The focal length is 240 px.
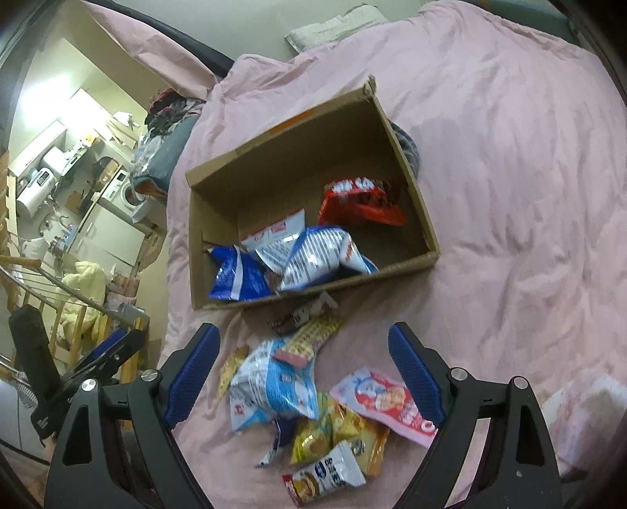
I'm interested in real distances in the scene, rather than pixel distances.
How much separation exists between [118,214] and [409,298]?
9.671ft

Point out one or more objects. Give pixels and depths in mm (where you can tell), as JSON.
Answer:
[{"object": "pink duvet", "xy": [510, 196]}, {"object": "red packet", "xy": [361, 200], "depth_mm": 236}, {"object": "dark small packet", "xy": [294, 321], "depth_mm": 280}, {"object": "blue packet", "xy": [235, 274], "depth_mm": 276}, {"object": "open cardboard box", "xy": [412, 188], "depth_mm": 193}, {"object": "blue-and-white striped bag", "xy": [318, 255], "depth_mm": 212}]

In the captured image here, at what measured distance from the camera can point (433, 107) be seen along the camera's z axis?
32.4 centimetres

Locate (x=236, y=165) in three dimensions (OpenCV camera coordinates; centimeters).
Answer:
(-8.8, -12.4, 29.1)

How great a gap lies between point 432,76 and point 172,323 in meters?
0.79

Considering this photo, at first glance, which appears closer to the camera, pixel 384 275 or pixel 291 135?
pixel 384 275

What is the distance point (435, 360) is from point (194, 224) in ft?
1.06

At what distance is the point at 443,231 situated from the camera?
24.3 cm

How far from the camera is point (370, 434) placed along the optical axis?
0.15 m

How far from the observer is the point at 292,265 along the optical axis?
215 mm

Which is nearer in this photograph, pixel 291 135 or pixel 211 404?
pixel 291 135

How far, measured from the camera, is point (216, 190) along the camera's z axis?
13.20 inches

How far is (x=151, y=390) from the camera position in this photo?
6.1 cm

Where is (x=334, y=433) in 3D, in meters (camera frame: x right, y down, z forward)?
(0.026, 0.145, 0.164)

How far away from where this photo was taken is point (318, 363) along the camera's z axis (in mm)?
251

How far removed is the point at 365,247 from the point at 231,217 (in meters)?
0.23

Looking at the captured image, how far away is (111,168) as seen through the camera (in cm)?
208.4

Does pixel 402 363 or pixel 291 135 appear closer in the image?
pixel 402 363
